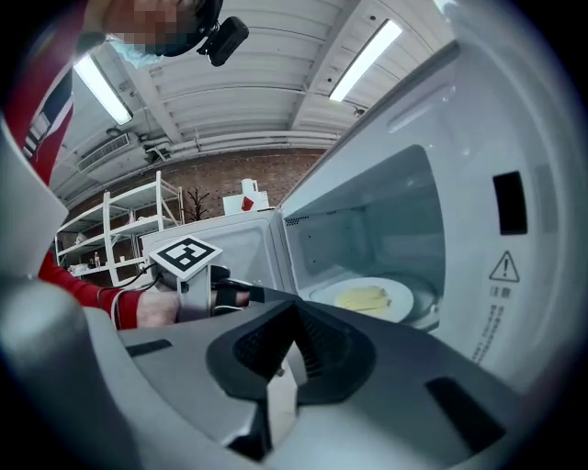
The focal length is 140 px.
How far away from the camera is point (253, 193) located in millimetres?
1493

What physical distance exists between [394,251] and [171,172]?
2.772 m

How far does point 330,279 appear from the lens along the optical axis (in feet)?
1.098

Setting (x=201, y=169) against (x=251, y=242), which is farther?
(x=201, y=169)

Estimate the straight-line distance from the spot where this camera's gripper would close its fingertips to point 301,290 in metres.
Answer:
0.226

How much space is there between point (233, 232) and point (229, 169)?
83.52 inches

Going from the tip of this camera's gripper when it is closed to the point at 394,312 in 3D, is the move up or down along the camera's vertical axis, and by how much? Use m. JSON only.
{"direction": "down", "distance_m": 0.059}

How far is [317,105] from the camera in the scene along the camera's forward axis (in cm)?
169.4

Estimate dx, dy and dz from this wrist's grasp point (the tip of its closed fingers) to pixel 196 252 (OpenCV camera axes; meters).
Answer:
(-0.107, -0.025, 0.038)

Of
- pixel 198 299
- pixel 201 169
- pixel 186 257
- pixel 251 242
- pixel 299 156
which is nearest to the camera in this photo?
pixel 198 299

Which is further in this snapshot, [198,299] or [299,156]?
[299,156]

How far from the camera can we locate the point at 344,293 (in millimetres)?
240

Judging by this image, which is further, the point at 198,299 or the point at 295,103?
the point at 295,103

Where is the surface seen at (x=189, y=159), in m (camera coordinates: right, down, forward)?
(-1.657, -1.133, 1.802)

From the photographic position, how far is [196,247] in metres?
0.153

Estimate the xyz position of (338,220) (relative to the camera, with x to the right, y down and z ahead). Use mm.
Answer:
(122, -22, 354)

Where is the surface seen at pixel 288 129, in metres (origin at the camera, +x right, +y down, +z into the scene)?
(-0.073, -1.727, 2.110)

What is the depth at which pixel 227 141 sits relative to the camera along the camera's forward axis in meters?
1.739

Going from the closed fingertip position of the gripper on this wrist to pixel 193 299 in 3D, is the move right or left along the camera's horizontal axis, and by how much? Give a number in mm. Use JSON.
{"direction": "left", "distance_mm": 86}

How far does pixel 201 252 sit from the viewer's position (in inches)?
5.77

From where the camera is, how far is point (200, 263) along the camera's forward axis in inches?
5.09

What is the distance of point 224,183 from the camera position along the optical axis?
194.6 centimetres

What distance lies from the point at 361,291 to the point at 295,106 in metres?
2.398

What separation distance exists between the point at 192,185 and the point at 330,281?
2.324m

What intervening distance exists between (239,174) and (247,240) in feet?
6.762

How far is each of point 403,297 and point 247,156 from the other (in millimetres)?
2476

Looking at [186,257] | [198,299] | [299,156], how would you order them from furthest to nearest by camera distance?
[299,156] → [186,257] → [198,299]
